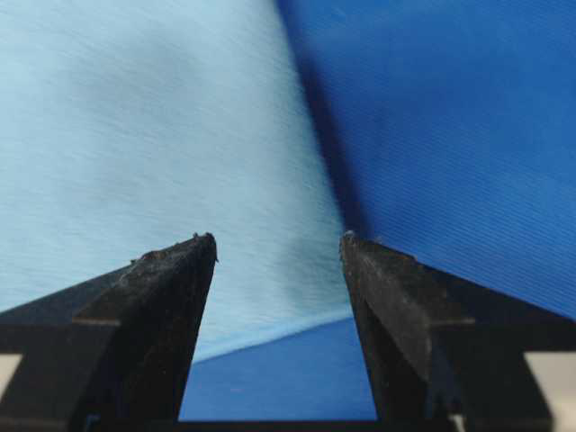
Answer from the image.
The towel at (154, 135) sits 21 cm from the camera.
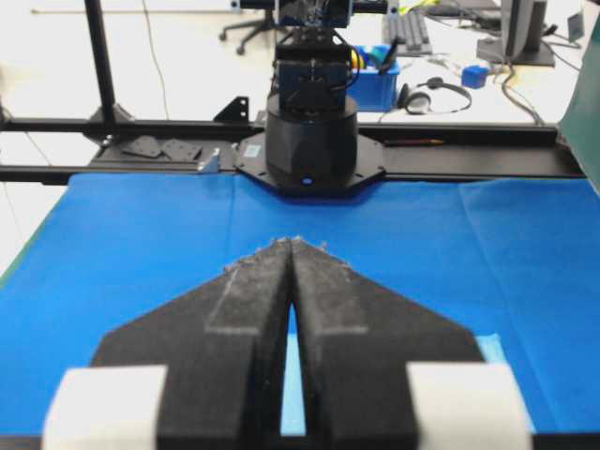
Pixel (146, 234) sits 66 cm from the camera.
